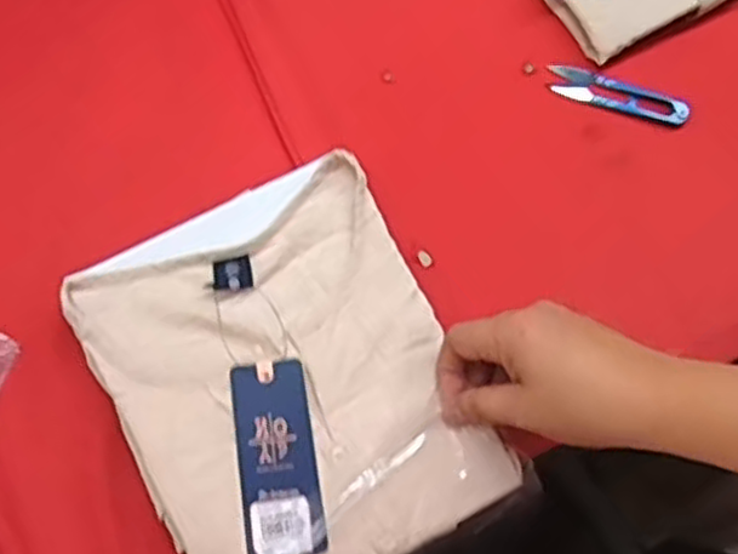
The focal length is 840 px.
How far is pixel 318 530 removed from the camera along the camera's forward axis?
19.87 inches

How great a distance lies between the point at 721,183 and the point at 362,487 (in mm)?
345

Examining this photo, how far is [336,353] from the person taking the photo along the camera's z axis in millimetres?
535

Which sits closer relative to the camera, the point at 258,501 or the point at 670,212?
the point at 258,501

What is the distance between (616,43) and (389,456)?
1.127 feet

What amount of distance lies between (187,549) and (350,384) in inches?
5.57

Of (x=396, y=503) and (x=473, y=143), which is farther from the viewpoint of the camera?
(x=473, y=143)

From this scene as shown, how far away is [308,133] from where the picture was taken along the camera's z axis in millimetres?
614

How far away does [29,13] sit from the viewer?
636 mm

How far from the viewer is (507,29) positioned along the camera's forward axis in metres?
0.645

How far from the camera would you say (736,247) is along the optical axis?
2.015ft

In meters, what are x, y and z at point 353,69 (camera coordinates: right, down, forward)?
(-0.012, -0.154, 0.629)

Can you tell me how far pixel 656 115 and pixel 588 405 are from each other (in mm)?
264

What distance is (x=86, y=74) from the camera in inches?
25.02

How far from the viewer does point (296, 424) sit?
521mm

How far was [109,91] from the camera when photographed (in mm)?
636

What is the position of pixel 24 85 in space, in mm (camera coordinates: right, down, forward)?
(-261, -145, 629)

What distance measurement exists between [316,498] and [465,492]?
9.5 centimetres

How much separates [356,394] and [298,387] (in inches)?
1.46

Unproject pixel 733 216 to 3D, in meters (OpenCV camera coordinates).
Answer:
(0.264, -0.044, 0.620)

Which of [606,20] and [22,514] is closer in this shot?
[22,514]
